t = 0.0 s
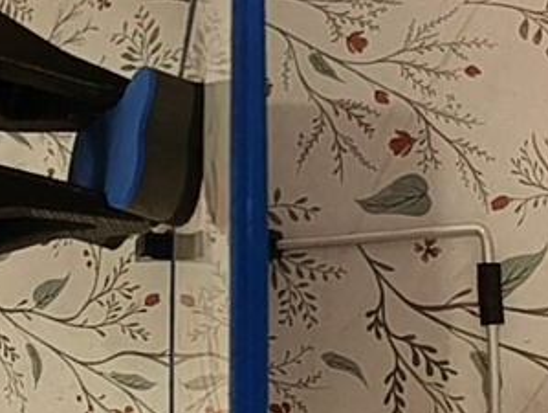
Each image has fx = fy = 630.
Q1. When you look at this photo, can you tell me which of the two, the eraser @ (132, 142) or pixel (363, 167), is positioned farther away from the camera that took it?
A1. pixel (363, 167)

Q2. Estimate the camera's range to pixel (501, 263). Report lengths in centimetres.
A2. 25.6cm

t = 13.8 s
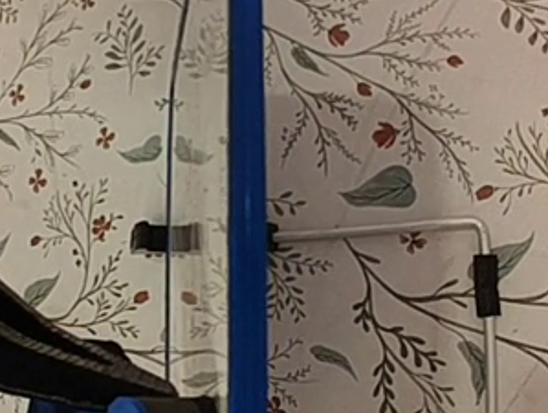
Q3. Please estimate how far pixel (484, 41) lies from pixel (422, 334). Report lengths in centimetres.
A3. 13.4cm

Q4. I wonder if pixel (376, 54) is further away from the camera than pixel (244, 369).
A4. yes

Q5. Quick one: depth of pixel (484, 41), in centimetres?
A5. 26.8cm

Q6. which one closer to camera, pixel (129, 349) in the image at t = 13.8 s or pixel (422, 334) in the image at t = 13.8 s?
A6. pixel (422, 334) in the image at t = 13.8 s

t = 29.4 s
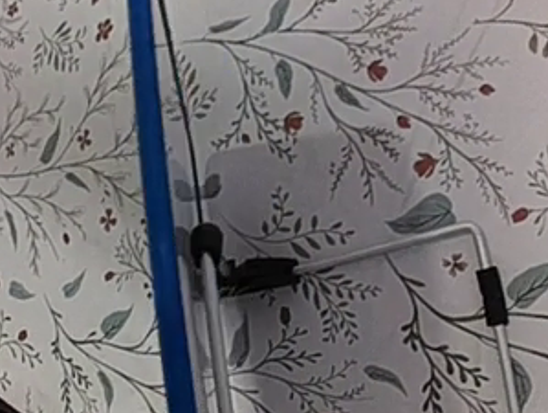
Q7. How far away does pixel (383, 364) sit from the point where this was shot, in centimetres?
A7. 29.4cm

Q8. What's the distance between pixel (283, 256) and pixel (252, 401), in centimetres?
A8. 8.1cm

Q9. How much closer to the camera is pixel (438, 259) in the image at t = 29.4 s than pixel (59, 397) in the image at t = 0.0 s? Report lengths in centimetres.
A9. 4.5cm

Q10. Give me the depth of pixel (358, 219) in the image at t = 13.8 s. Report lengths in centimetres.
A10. 28.1cm

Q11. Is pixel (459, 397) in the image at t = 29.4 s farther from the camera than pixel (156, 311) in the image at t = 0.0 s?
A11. no

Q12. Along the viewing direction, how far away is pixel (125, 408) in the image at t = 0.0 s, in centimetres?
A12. 31.5cm

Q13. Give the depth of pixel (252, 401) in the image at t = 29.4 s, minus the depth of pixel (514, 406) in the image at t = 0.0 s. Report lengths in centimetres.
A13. 8.3cm

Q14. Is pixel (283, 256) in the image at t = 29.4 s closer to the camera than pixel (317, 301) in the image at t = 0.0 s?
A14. no

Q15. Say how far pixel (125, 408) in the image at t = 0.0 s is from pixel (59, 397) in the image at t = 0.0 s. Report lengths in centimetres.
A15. 4.7cm

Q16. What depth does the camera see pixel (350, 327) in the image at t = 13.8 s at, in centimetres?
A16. 27.6cm

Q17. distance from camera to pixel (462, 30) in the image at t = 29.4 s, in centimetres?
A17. 29.2cm

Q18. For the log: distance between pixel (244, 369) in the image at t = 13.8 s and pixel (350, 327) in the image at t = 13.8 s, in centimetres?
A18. 19.6cm

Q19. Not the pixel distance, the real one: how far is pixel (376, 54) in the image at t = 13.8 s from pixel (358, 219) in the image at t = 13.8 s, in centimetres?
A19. 7.8cm

